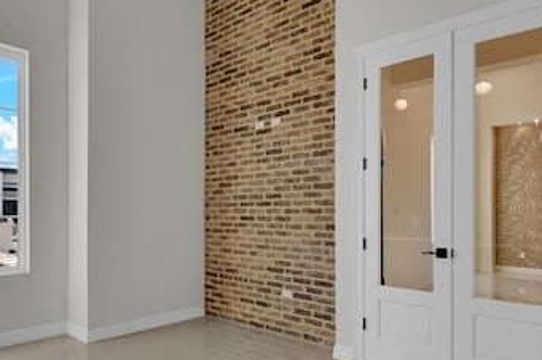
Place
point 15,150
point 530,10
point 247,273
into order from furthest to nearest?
1. point 247,273
2. point 15,150
3. point 530,10

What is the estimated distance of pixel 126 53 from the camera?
481 centimetres

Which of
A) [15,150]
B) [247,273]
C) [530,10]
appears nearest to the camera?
[530,10]

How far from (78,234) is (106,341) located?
1.07 m

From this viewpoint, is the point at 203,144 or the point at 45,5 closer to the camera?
the point at 45,5

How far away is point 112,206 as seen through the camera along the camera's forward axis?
180 inches

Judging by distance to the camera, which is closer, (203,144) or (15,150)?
(15,150)

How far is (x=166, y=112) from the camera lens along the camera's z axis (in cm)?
520

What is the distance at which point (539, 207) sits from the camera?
132 inches

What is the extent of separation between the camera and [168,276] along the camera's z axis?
16.7 ft

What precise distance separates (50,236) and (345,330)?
2.90 meters

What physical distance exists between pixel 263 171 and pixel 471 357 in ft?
8.23

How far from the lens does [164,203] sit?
5.13 m

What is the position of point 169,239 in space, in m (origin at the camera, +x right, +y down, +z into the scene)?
(-1.13, 0.67, 5.15)

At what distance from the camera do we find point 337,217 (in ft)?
14.1

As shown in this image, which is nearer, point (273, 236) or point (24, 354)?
point (24, 354)

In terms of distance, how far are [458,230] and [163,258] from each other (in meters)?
2.90

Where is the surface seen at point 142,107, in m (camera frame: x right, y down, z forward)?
(-1.37, -0.76, 4.94)

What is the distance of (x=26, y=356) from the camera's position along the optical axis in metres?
3.73

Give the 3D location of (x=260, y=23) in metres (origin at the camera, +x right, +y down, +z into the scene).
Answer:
(-0.14, -1.63, 5.18)

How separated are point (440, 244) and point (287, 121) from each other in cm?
192

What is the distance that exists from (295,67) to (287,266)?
77.0 inches

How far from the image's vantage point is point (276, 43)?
5.02 meters
